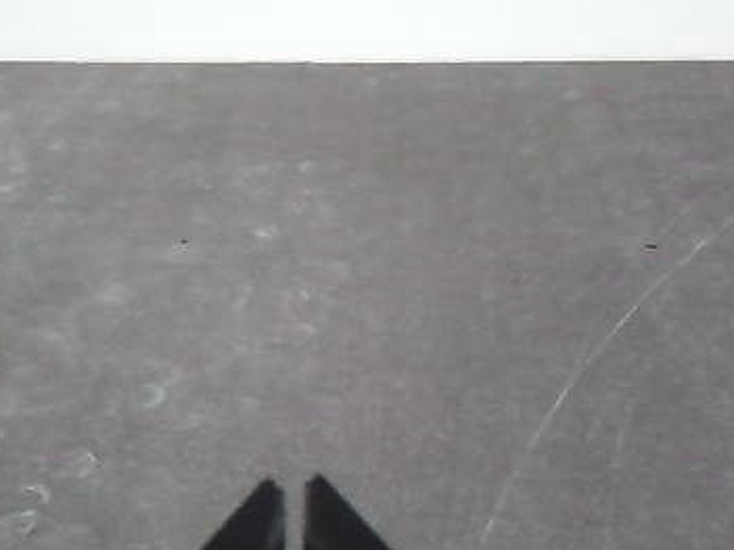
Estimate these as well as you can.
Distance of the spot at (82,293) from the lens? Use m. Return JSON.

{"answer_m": 0.412}

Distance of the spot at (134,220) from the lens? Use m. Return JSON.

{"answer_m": 0.476}

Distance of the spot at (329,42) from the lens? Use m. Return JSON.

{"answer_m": 0.698}

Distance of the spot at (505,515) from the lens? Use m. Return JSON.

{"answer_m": 0.303}

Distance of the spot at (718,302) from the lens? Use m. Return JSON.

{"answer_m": 0.419}

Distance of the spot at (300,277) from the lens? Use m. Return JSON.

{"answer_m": 0.429}

